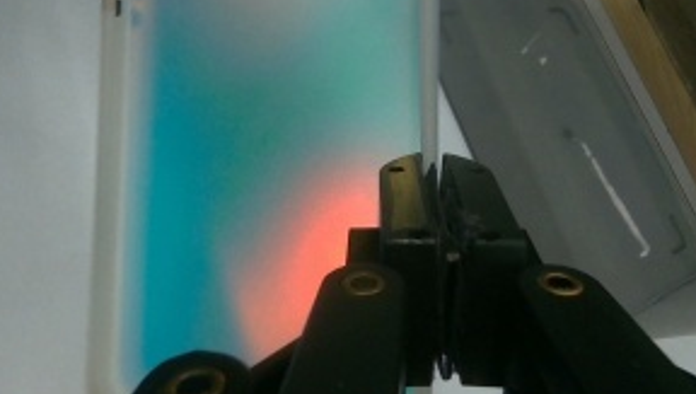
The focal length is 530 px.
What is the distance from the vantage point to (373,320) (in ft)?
0.212

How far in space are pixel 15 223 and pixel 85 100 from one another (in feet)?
0.180

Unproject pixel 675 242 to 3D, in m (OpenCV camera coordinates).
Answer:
(0.128, 0.018, 0.198)

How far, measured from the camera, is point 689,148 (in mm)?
346

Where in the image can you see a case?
(233,126)

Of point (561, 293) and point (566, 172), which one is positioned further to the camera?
point (566, 172)

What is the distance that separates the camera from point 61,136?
0.676 ft

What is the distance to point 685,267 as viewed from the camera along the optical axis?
19.7cm

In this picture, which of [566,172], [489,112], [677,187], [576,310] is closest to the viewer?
[576,310]

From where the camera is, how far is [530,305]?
6.6 centimetres

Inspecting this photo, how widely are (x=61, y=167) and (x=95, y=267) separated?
0.040 meters

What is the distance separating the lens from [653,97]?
361mm

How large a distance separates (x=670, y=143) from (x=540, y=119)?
18.1cm

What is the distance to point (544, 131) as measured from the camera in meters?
0.240

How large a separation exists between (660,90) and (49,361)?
1.265ft

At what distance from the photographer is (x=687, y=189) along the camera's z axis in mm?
356

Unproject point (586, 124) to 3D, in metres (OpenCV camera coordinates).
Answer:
(0.103, -0.031, 0.220)

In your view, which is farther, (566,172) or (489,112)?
(489,112)
